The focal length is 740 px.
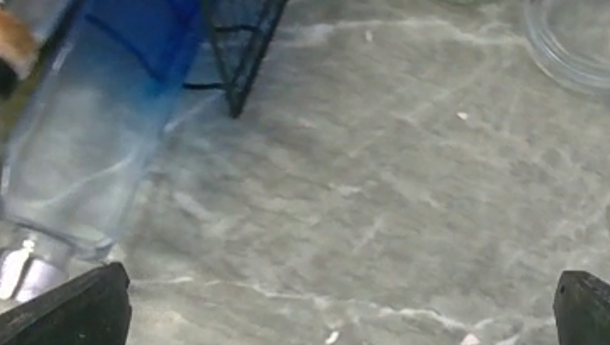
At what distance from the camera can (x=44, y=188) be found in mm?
336

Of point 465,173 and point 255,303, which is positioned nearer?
point 255,303

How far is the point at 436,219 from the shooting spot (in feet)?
1.363

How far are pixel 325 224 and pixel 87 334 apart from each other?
288 mm

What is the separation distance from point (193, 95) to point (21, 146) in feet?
0.414

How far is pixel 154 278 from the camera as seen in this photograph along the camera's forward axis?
1.328 ft

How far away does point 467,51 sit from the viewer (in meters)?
0.454

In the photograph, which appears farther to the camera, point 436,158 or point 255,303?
point 436,158

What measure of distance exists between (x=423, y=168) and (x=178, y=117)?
0.146 meters

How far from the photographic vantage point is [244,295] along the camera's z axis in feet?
1.315

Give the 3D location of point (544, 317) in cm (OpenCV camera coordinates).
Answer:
(13.3, 8.0, 39.5)

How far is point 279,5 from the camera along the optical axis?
18.11 inches

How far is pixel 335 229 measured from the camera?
41.4 centimetres

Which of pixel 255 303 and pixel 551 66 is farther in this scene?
pixel 551 66

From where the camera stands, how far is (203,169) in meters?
0.427

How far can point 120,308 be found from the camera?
0.150 meters

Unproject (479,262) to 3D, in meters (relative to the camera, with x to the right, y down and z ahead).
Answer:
(0.099, 0.051, 0.407)

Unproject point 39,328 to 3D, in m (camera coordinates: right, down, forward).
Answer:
(-0.040, 0.024, 0.114)

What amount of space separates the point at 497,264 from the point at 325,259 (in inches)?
3.83

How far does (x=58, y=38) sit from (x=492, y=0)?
0.857 ft

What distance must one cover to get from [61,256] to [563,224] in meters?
0.270
